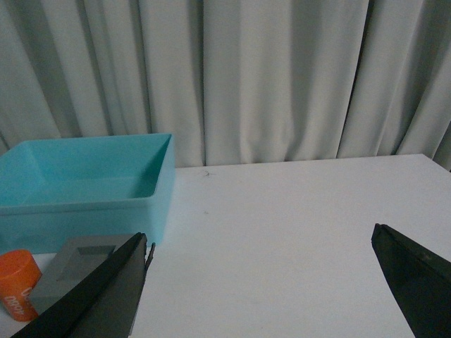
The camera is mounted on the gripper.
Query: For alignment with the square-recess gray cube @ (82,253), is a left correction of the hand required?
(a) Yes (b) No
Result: a
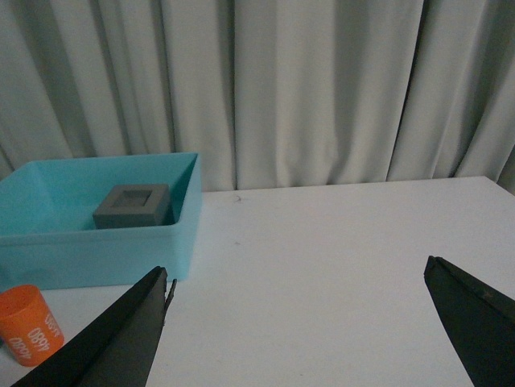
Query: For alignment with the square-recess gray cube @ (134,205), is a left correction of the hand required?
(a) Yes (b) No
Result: a
